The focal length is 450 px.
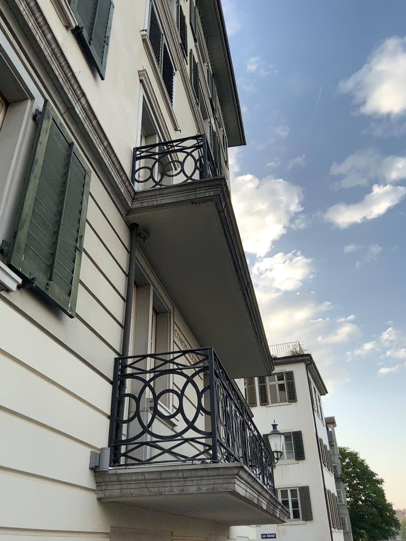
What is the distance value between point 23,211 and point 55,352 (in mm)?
916

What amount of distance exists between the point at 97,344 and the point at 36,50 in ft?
7.19

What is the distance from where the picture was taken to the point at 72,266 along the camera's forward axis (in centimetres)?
317

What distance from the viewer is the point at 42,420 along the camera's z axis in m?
2.66

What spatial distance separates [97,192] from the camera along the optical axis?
3961 millimetres

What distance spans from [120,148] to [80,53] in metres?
1.00

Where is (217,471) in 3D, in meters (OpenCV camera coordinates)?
(0.10, 1.40, 3.13)

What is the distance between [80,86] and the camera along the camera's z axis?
3764mm

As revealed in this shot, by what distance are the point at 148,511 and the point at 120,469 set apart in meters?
1.21

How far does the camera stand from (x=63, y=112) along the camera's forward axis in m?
3.38

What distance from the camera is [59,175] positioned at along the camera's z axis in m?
3.16

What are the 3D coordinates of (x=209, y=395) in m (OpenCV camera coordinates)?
(0.04, 0.98, 3.52)

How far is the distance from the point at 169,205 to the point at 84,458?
8.01 ft

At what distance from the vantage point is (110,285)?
409 cm

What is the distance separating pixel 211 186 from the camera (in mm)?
4500

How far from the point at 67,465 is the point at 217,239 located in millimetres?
2830

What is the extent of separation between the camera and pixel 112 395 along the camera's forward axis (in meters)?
3.71

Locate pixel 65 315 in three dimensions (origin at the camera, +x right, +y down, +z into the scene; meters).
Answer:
(-0.94, 0.31, 3.08)
